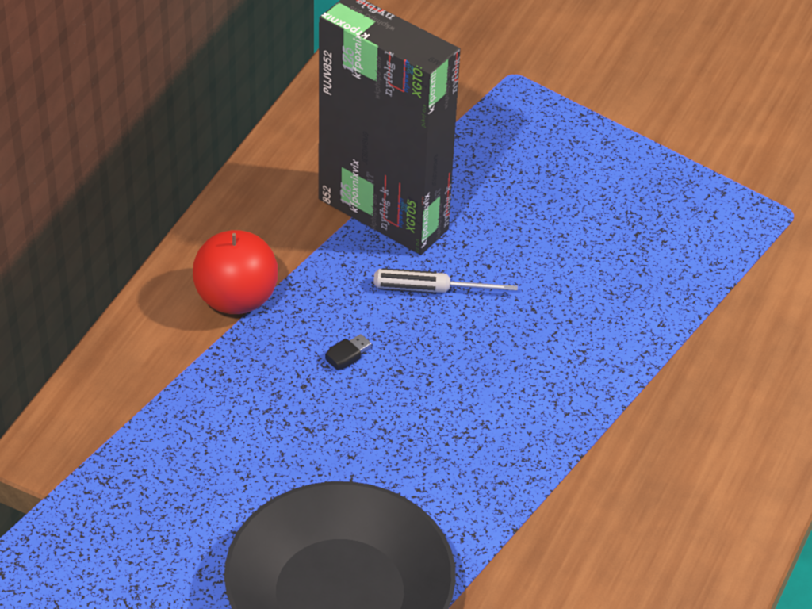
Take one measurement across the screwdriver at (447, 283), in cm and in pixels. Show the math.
Actual span ≈ 10.4 cm
Edges: (374, 278), (517, 288)
Span in pixels = √((517 - 374)² + (288 - 278)²) = 143 px
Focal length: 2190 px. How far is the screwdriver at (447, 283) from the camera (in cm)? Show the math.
Depth = focal length × actual span / span in pixels = 2190 × 10.4 / 143 = 159.3 cm
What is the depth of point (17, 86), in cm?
191.4
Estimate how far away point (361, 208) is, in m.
1.63
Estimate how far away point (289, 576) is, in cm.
141.4
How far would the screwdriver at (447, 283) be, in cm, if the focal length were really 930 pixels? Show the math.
Depth = focal length × actual span / span in pixels = 930 × 10.4 / 143 = 67.6 cm
